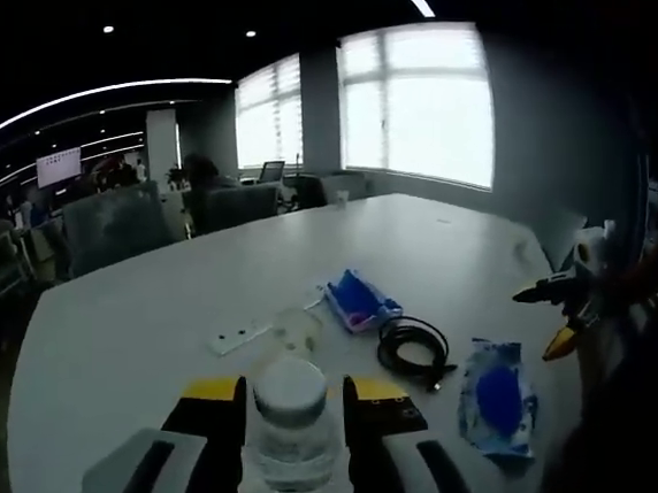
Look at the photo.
Which would the camera see as farther away: the spot at (347,105) or the spot at (504,192)? spot at (347,105)
What distance separates the spot at (308,77) from the camera? Give it in cm. 305
Estimate how far from the lens the spot at (272,261) is. Give it in cm. 65
From this vantage point, how far off is the spot at (176,217)? Give it in cm. 266
Checking: how far is the spot at (268,152) from my camera right now? Give it in cm. 417
Report the depth value at the spot at (111,144). Give it in cm. 384
